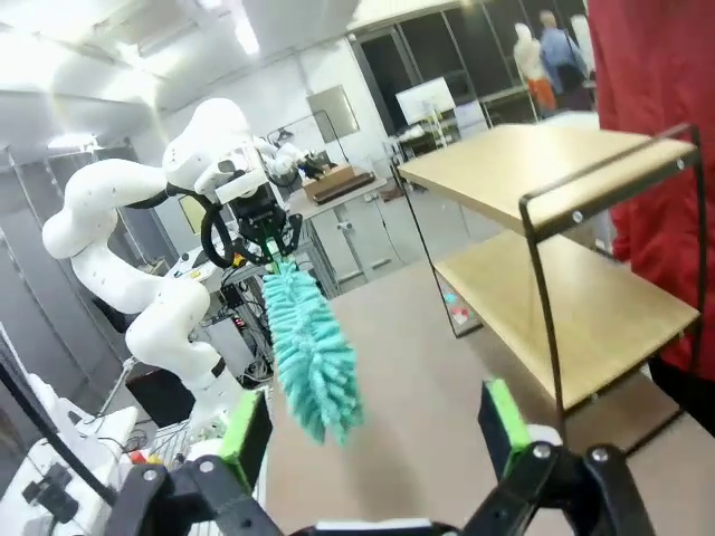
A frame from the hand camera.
Q: How far back from the lens is the surface at 91,207 in millimeters? Answer in JSON.
A: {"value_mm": 741}
Q: Length of the straight line joining the duster at 313,357 and the surface at 223,327 in millimeters? Answer in JSON.
A: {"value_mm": 2262}
Q: Which sits closer to the camera, the duster at 313,357 or the surface at 383,418, in this frame? Answer in JSON.
A: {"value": "duster at 313,357"}
Q: How much distance separates the camera from the surface at 247,191 in millimeters? Answer in JSON.
A: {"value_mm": 599}
Q: What is the depth value of the surface at 60,93 in millimeters? Answer in JSON.
A: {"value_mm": 2465}
Q: Report the point-to-point distance between the surface at 194,299 and the surface at 247,191. In millimeters, please. Answer in JSON.
A: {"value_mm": 403}
Q: Which sits in front relative to the camera, the surface at 194,299 or the surface at 372,237? Answer in JSON.
A: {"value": "surface at 194,299"}
Q: The surface at 372,237 from the surface at 383,418, distance in millimeters? Answer in JSON.
A: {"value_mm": 3589}
